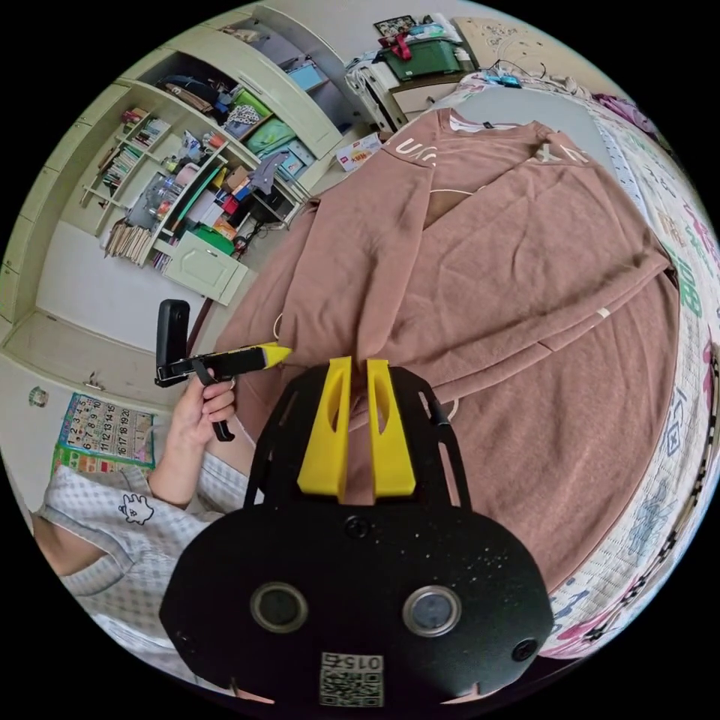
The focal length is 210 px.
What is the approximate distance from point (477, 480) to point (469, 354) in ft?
0.38

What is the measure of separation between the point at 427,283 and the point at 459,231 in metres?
0.09

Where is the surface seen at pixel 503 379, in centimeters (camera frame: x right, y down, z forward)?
(12.8, 1.3, 15.7)

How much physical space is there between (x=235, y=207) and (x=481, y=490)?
9.154 ft

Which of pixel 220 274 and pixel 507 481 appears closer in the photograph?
pixel 507 481

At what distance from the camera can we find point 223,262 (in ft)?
5.49

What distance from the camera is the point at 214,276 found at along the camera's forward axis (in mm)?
1688

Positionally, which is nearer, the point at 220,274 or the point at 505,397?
the point at 505,397

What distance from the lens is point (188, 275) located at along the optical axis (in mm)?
1505

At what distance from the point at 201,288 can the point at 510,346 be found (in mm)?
2351

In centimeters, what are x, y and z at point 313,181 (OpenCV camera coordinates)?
(-45.7, -194.3, 170.7)

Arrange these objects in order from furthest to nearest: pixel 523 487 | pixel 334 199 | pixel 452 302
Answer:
1. pixel 334 199
2. pixel 452 302
3. pixel 523 487

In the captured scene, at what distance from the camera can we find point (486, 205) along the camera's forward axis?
204mm

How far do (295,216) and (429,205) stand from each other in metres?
2.04

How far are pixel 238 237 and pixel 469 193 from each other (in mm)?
2710

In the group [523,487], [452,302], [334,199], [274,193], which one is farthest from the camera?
[274,193]

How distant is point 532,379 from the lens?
0.487 ft

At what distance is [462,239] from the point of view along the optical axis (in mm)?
211

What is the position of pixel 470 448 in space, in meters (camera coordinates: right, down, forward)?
(0.102, 0.075, 0.164)

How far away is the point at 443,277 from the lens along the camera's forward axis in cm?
21.0

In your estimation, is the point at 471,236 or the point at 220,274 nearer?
the point at 471,236

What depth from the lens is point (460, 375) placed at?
17.1 centimetres

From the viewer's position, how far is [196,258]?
1.47 metres
